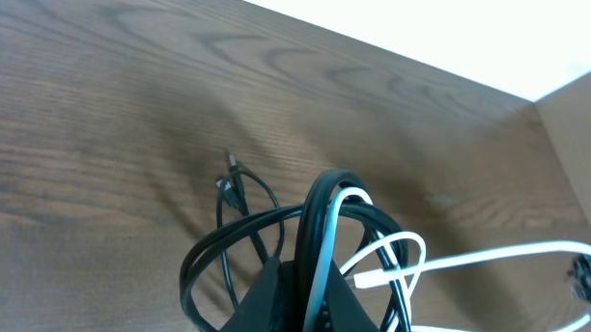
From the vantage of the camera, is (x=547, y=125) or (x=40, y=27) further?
(x=547, y=125)

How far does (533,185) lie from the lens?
67.4 cm

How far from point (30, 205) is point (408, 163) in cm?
47.7

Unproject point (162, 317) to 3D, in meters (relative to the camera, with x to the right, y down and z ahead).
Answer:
(-0.117, 0.134, 0.278)

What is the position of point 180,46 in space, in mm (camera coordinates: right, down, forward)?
(-145, -150, 396)

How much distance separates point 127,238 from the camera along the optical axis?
289 millimetres

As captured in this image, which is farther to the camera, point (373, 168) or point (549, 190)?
point (549, 190)

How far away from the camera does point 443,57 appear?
2.133ft

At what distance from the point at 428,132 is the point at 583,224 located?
0.493 meters

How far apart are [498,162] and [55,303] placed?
73.9 cm

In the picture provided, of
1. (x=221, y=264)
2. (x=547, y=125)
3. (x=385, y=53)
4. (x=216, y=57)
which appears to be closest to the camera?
(x=221, y=264)

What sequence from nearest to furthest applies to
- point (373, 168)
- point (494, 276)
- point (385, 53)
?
point (373, 168) → point (494, 276) → point (385, 53)

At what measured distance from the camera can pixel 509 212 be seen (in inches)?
23.24

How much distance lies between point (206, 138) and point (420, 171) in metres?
0.348

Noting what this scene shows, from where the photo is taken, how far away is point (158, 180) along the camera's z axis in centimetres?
32.2

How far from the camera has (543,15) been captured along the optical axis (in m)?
0.569

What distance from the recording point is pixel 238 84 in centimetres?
41.5

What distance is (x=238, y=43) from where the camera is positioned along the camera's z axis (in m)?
0.443

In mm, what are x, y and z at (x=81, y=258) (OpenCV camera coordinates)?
(-182, 79, 268)

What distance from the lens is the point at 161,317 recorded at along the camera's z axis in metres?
0.278

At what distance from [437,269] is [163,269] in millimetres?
368

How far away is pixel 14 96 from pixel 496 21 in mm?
727

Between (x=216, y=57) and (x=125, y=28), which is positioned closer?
(x=125, y=28)
